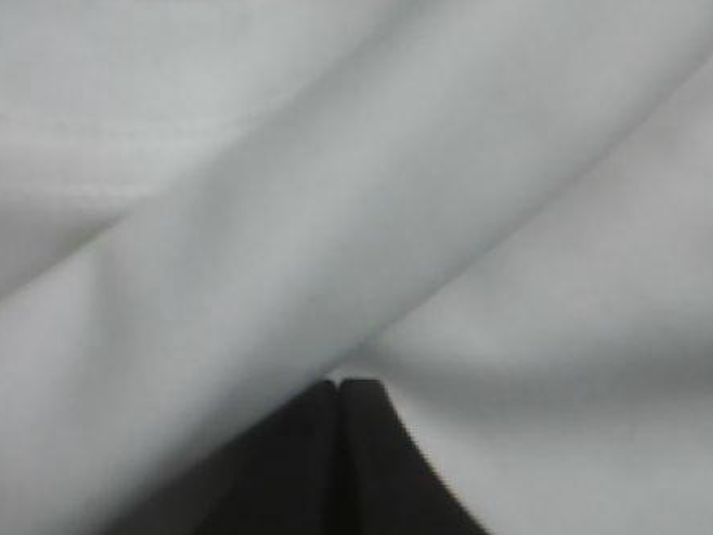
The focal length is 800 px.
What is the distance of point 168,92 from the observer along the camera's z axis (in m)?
0.12

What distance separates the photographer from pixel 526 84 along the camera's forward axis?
131 mm

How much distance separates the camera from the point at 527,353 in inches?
5.44

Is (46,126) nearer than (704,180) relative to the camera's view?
Yes

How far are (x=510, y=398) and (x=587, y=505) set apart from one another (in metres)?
0.02

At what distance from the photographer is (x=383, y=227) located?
122 millimetres

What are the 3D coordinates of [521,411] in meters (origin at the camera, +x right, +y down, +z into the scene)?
(0.028, 0.024, 0.139)

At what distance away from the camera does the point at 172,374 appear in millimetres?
109

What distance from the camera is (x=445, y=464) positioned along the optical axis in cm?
13.5

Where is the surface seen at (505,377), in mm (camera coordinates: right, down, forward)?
(25, 19, 137)

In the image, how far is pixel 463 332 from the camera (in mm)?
135

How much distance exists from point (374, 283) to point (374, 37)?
40mm

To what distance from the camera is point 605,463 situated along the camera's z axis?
144 mm

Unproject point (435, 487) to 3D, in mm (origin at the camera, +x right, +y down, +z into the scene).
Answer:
(9, 24, 88)

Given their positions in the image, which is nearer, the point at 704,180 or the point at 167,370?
the point at 167,370

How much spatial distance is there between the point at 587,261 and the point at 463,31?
0.156ft

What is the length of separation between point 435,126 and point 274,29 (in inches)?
1.18

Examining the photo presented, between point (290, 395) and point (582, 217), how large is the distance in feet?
0.21

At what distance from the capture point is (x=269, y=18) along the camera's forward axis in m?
0.12
